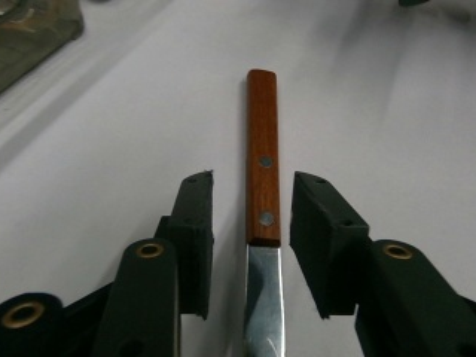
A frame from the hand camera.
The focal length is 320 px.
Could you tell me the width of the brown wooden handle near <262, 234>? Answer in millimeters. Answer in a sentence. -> To grasp the brown wooden handle near <262, 234>, the gripper must open about 13 mm.
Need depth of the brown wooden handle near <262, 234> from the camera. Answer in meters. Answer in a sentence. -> The range from the camera to the brown wooden handle near <262, 234> is 0.12 m.
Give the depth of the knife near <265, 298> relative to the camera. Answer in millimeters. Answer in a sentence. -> From where the picture was taken, the knife near <265, 298> is about 113 mm away.
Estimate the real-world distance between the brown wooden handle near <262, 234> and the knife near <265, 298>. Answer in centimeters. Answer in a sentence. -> A straight line from the brown wooden handle near <262, 234> to the knife near <265, 298> would be 2 cm long.
